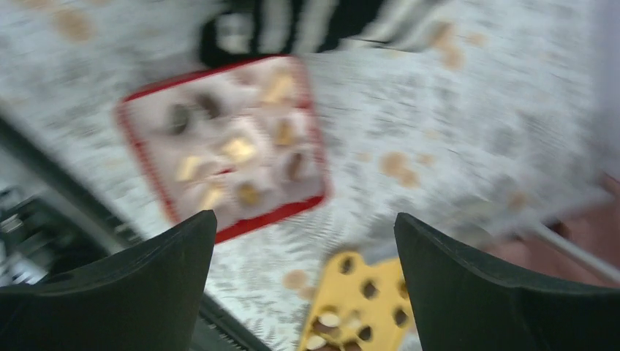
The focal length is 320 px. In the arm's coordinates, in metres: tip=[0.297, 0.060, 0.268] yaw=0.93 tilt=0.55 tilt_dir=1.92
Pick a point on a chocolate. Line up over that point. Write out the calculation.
Chocolate: at (179, 111)
Where the gripper would land: (242, 115)
Gap right in the picture: about -0.065 m
Gap up in the picture: about 0.007 m
Picture right, in the arm's axes = (cos(yaw), sin(yaw)) = (cos(0.93), sin(0.93)) = (0.598, 0.802)
Picture up, in the arm's axes = (-sin(yaw), cos(yaw)) = (-0.802, 0.598)
Move = gap right * picture right + gap up * picture up = -0.065 * (0.598, 0.802) + 0.007 * (-0.802, 0.598) = (-0.044, -0.048) m
New position = tip + move = (0.297, 0.060) + (-0.044, -0.048) = (0.253, 0.012) m
Length of the move = sqrt((-0.044)^2 + (-0.048)^2) = 0.065 m
Lined up already (within 0.02 m)? 0.065 >= 0.02, so no
